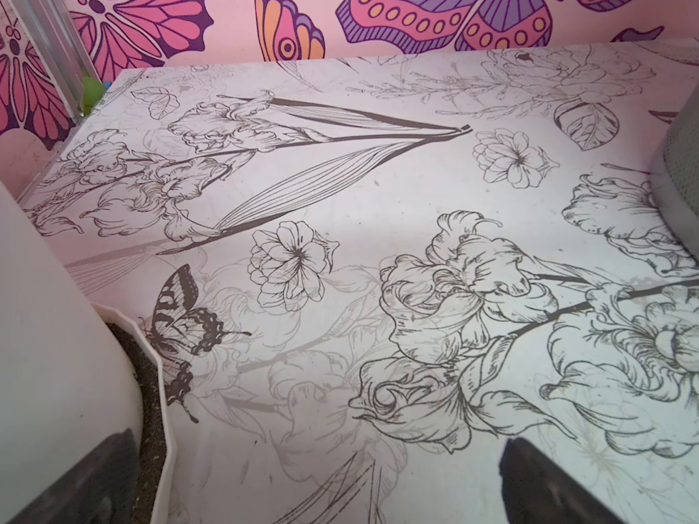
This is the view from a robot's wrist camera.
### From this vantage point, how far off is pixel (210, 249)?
About 9.2 in

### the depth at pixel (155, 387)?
About 6.6 in

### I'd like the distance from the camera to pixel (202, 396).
About 7.1 in

